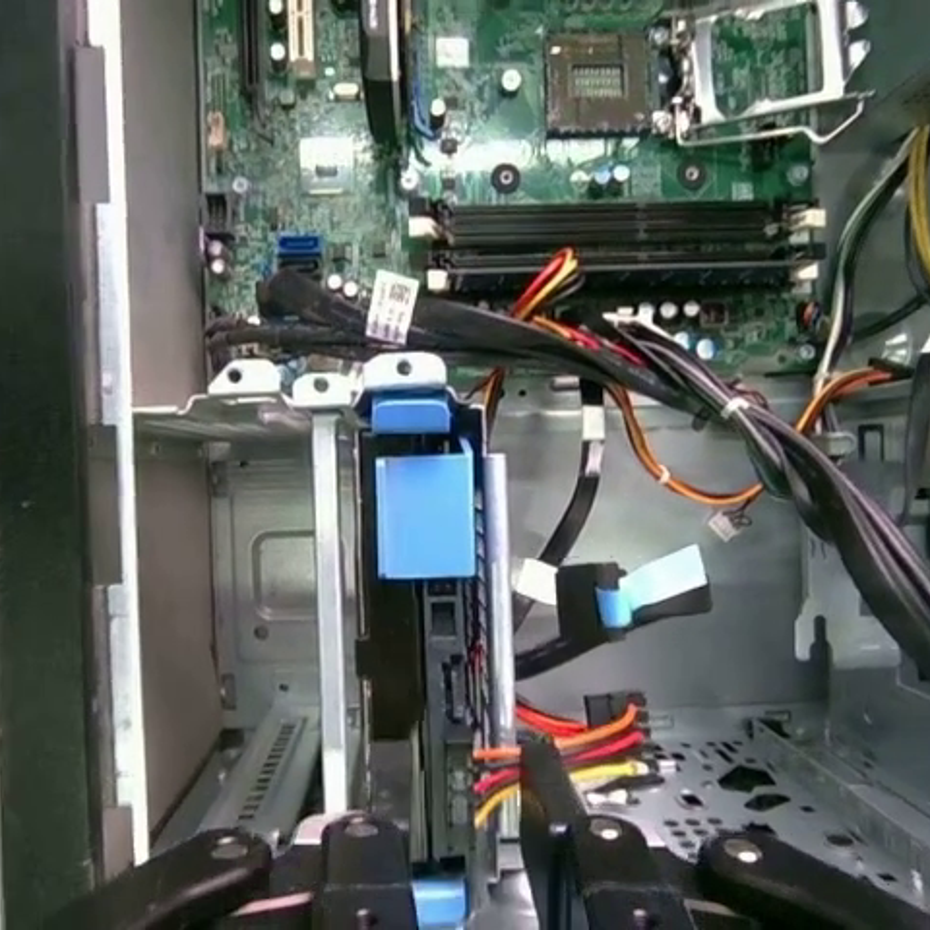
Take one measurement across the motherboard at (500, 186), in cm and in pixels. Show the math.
Actual span ≈ 24.3 cm
Edge pixels: (204, 186), (810, 186)
Span in pixels = 810 - 204 = 606 px
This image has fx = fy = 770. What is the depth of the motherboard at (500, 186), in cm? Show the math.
Depth = focal length * actual span / span in pixels = 770 * 24.3 / 606 = 30.9 cm
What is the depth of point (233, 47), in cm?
30.1
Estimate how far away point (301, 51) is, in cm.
29.1
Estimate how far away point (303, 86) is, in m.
0.30
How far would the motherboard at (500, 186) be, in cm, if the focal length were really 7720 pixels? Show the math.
Depth = focal length * actual span / span in pixels = 7720 * 24.3 / 606 = 309.6 cm
